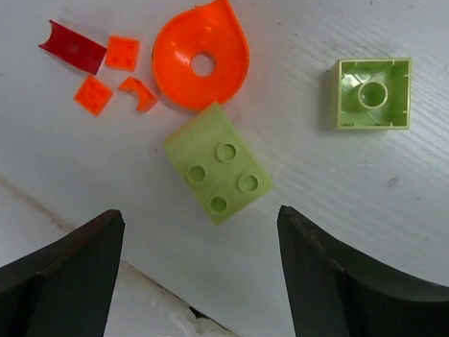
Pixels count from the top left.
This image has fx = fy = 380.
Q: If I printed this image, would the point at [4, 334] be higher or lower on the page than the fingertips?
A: lower
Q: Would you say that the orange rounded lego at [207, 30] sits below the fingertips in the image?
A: no
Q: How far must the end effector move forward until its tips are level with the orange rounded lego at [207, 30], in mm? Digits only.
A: 87
